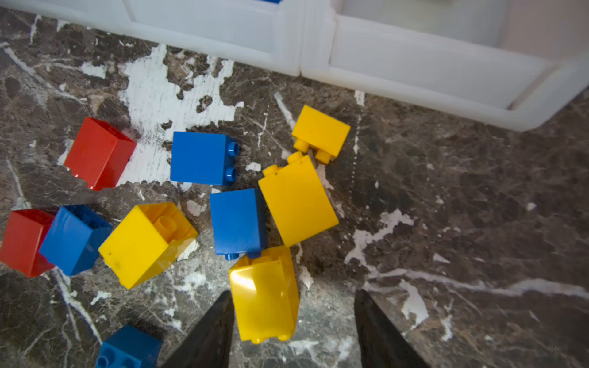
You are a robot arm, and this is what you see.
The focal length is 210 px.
To bring the tool in line with the yellow brick located at <264, 293>, nudge it left.
Along where the gripper points, the separation between its tips and the yellow brick located at <264, 293> is 2 cm.
